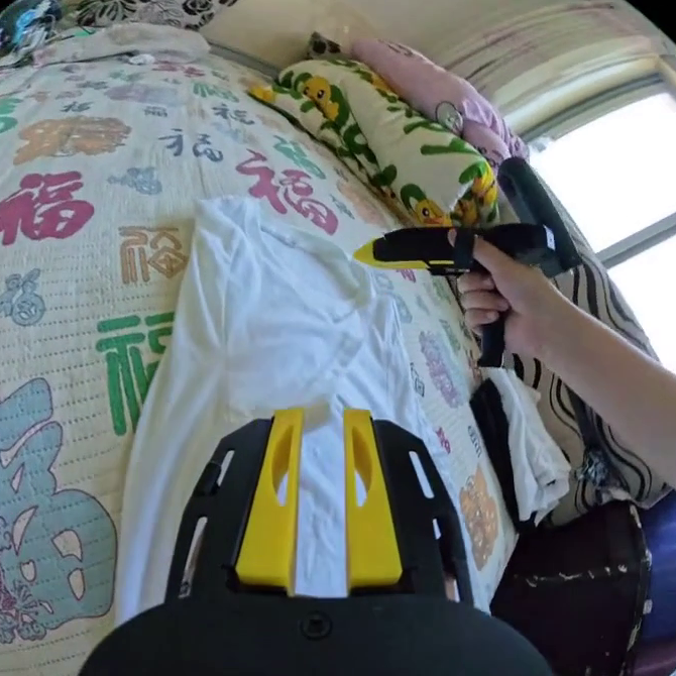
Check: pixel x=141, y=200 nearer than 490 mm to camera? (Y/N) -> Y
Compared with pixel x=121, y=445, is pixel x=387, y=383 closer to the camera? (Y/N) -> N
How long would a straight line from pixel x=510, y=615 to pixel x=387, y=383 be? -> about 653 mm
does pixel x=510, y=615 sit closer to the lens than pixel x=240, y=468 does
(Y/N) -> N
What depth would a depth sensor at the camera report for pixel x=224, y=228? -> about 322 mm
What's the camera depth reading for pixel x=242, y=221? -> about 350 mm
